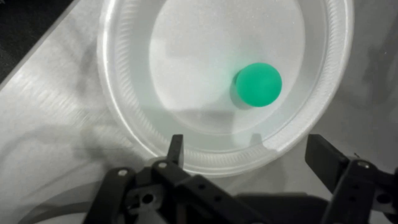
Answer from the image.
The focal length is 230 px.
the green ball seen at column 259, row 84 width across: 4.0 cm
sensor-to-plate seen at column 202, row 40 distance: 19.7 cm
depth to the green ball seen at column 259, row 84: 19.5 cm
